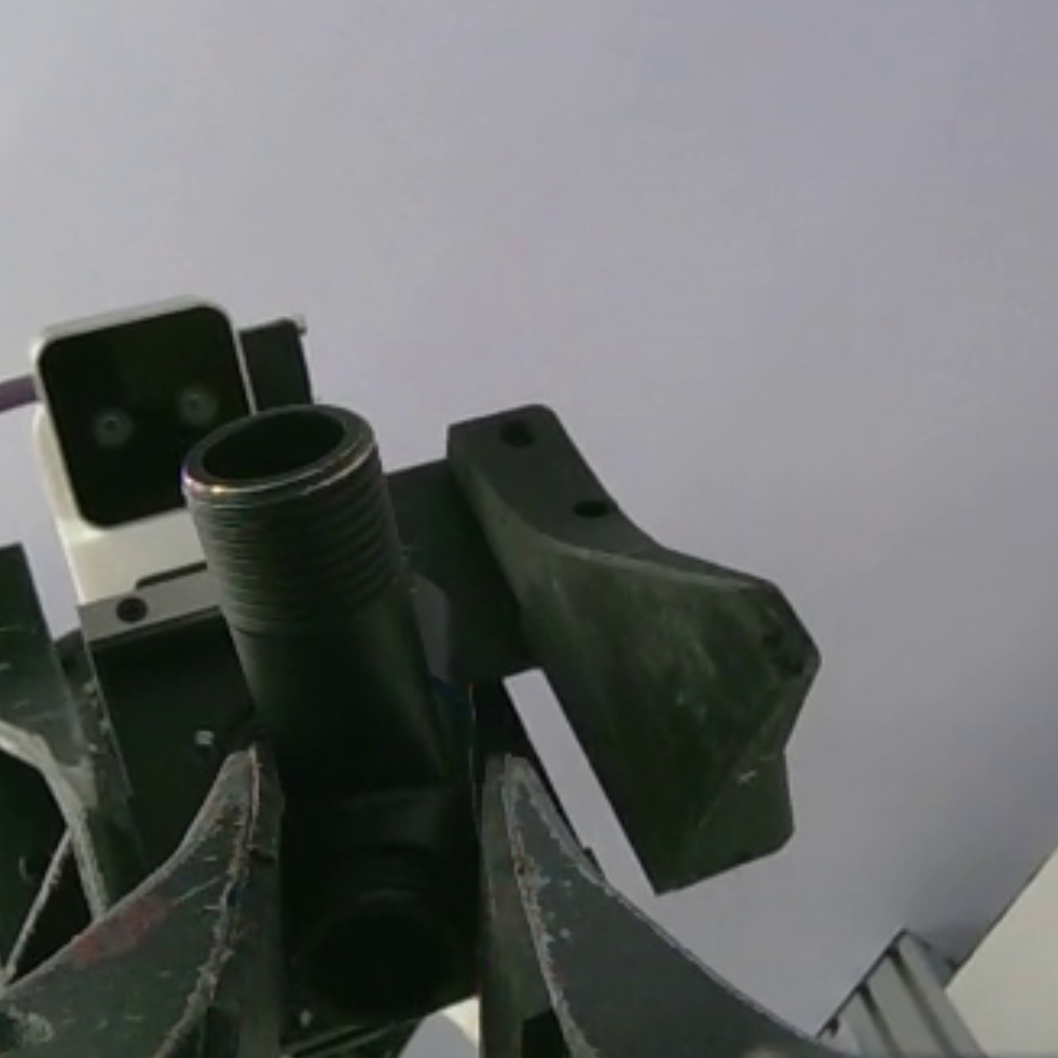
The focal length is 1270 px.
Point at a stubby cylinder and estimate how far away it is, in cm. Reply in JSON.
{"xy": [286, 493], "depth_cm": 12.1}
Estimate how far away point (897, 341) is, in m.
0.72
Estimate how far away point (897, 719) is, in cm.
75.8
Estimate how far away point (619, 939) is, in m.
0.09
